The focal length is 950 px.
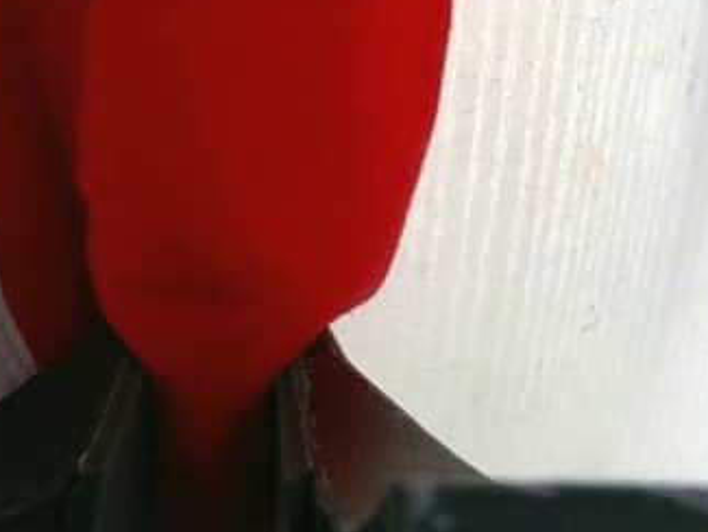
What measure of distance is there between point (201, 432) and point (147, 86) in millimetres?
40

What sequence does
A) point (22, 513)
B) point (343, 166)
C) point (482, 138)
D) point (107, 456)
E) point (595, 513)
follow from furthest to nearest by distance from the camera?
point (482, 138), point (343, 166), point (107, 456), point (22, 513), point (595, 513)

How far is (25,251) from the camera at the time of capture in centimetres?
11.6

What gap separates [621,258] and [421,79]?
3.75 inches

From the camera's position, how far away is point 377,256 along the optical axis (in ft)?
0.367

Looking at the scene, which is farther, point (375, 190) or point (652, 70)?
point (652, 70)

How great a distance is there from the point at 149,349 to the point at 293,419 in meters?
0.022

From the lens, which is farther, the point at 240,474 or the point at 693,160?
the point at 693,160

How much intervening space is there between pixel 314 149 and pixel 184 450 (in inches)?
1.49

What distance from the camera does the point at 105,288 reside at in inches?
4.12

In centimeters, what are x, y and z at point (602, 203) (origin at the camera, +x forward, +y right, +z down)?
(18.6, 4.7, -1.2)

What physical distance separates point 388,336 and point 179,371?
7.4cm

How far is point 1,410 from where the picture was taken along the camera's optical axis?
8.9cm

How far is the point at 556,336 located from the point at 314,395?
0.106m

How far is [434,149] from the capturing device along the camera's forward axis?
0.166 metres

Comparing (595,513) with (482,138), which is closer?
(595,513)

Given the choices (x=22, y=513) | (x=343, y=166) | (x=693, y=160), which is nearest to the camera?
(x=22, y=513)

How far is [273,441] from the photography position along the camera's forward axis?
4.40 inches

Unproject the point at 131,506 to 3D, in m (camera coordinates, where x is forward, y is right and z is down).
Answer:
(0.086, -0.020, 0.022)

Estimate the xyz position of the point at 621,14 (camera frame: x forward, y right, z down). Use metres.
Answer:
(0.174, 0.048, -0.046)

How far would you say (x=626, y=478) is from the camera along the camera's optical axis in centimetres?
21.4

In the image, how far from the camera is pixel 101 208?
10.1 cm

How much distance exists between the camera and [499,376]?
189mm
